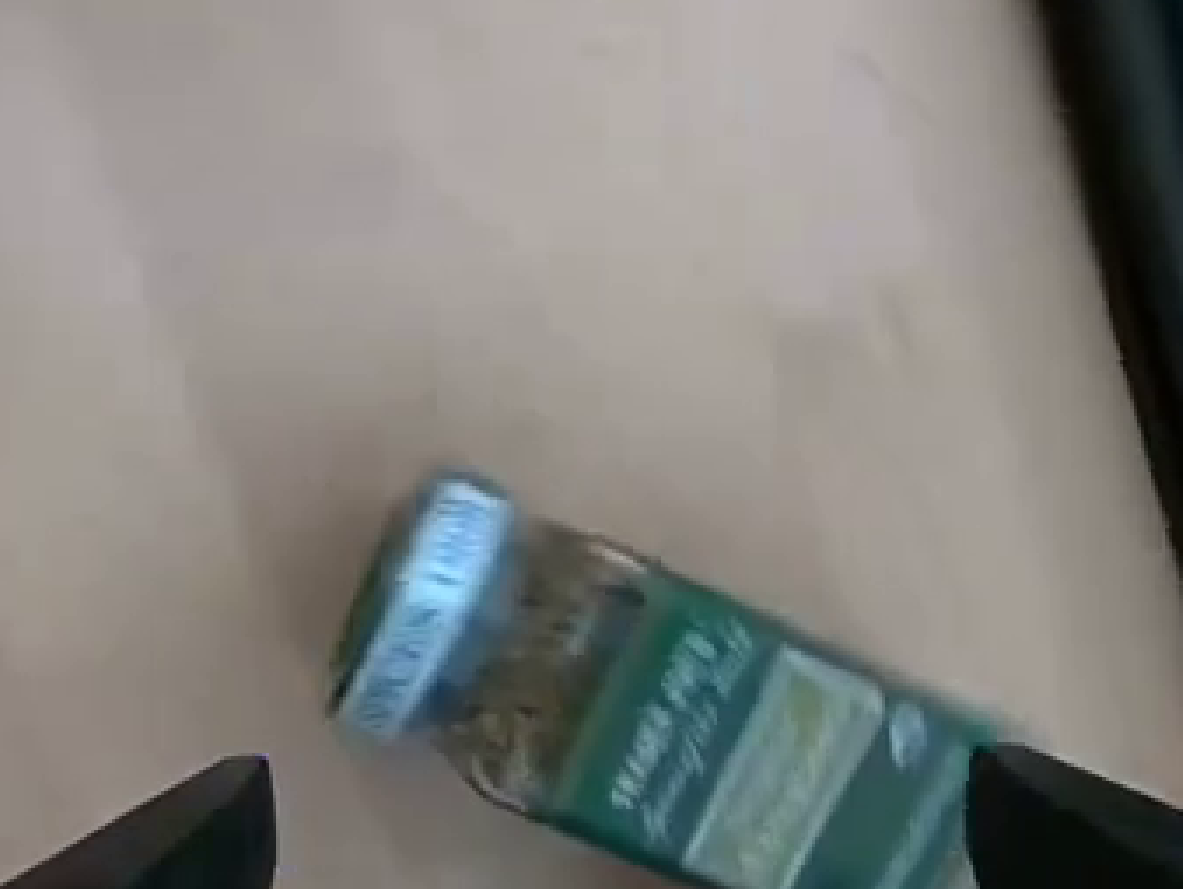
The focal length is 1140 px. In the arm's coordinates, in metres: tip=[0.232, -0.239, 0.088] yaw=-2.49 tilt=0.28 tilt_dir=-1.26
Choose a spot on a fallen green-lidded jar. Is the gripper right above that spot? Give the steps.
Fallen green-lidded jar: at (656, 719)
Spot straight below the gripper: (538, 704)
Offset right in the image: about 0.017 m
Offset up in the image: about -0.001 m
Image right, in the arm's axes = (cos(yaw), sin(yaw)) = (cos(-2.49), sin(-2.49)) = (-0.795, -0.606)
Image up, in the arm's axes = (-sin(yaw), cos(yaw)) = (0.606, -0.795)
Move = offset right * image right + offset up * image up = 0.017 * (-0.795, -0.606) + (-0.001) * (0.606, -0.795) = (-0.014, -0.010) m
New position = tip + move = (0.232, -0.239) + (-0.014, -0.010) = (0.218, -0.249) m
Length of the move = sqrt((-0.014)^2 + (-0.010)^2) = 0.017 m
Lined up (within 0.02 m)? 0.017 < 0.02, so yes
